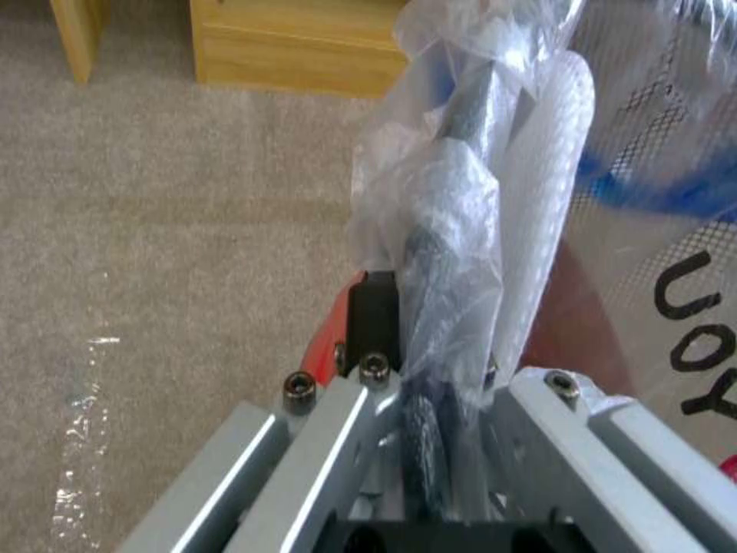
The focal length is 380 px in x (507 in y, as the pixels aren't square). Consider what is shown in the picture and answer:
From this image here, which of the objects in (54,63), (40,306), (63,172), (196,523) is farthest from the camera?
(54,63)

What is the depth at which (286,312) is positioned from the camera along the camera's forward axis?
52.6 centimetres

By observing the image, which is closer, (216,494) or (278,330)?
(216,494)

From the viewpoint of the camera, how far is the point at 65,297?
0.462 metres

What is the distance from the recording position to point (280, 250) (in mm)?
570

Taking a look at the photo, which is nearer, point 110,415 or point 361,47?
point 110,415

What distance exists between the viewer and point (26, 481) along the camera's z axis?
37.1 cm

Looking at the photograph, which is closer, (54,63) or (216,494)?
(216,494)

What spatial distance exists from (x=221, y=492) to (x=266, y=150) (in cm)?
63.9

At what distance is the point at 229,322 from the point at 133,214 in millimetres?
196

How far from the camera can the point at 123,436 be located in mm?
409

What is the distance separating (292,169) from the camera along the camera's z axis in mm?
654

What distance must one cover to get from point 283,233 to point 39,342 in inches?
12.35

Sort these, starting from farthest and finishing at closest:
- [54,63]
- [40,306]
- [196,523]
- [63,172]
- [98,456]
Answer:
[54,63] → [63,172] → [40,306] → [98,456] → [196,523]

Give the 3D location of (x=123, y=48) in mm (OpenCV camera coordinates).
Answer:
(-454, -316, 692)

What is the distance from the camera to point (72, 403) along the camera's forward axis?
41.1 cm

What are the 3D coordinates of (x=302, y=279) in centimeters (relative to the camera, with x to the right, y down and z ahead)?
(-9.6, 0.5, 55.6)

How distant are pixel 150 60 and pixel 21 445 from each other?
0.537m

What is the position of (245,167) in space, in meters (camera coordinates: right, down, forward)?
(-0.206, -0.136, 0.631)

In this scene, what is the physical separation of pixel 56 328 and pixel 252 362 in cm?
23.0

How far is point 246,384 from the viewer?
1.531 feet

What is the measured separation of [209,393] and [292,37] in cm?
48.9

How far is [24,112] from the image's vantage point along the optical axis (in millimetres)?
574
